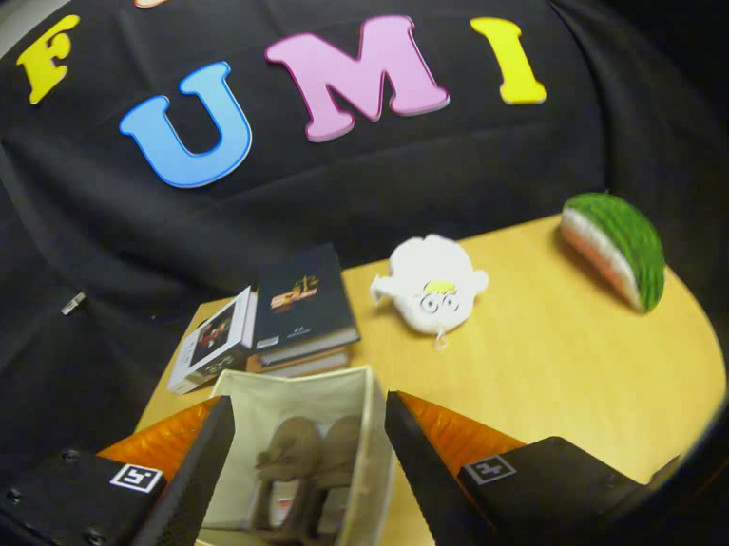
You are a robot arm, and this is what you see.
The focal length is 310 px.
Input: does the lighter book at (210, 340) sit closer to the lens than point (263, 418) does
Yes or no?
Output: No.
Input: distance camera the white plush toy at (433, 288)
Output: About 0.484 metres.
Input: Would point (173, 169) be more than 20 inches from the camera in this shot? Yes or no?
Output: Yes.
